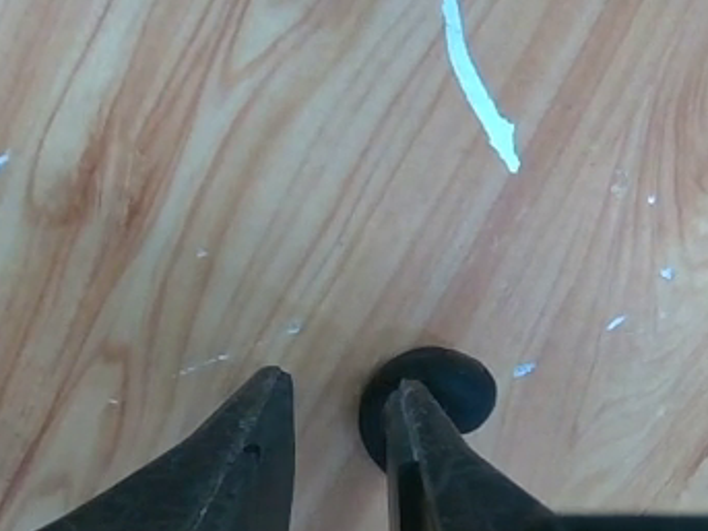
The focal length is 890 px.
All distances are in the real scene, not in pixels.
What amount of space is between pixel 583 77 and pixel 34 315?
0.101 m

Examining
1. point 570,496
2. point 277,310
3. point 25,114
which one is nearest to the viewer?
point 25,114

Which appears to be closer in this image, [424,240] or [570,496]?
[424,240]

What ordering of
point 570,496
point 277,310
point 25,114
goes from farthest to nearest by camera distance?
point 570,496 → point 277,310 → point 25,114

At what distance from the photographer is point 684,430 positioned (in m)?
0.187

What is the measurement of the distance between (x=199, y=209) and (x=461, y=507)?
7.2 centimetres

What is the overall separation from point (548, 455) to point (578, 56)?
0.256ft

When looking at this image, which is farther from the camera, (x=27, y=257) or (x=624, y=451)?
(x=624, y=451)

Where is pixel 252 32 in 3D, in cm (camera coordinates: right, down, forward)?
(-1.5, -3.6, 13.7)

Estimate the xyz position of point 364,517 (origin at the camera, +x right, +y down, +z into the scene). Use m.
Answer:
(0.002, 0.048, 0.168)

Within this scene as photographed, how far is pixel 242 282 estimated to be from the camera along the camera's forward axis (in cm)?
14.8

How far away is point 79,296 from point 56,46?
0.038 m

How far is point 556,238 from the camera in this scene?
0.164 metres

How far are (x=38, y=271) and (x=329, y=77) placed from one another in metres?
0.055

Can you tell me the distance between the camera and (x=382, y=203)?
152 millimetres

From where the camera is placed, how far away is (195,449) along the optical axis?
110 millimetres

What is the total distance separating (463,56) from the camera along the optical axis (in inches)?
5.86

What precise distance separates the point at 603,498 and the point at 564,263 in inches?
2.17

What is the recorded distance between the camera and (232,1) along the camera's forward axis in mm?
135

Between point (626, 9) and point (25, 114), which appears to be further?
point (626, 9)

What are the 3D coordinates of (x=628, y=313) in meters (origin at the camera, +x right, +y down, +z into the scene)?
(0.054, 0.009, 0.174)

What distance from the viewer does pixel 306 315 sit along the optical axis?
0.153 m

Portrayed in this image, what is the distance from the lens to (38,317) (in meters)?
0.139
